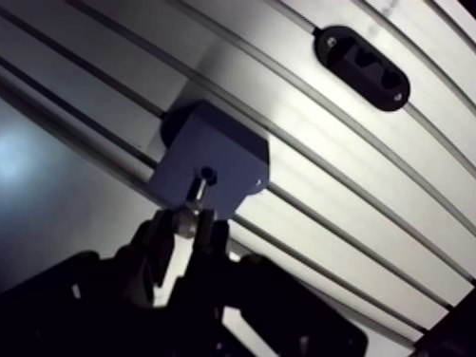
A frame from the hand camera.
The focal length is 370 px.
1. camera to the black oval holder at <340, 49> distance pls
Roughly 30.2 centimetres.
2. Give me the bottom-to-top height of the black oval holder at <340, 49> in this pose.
Roughly 3.8 centimetres.
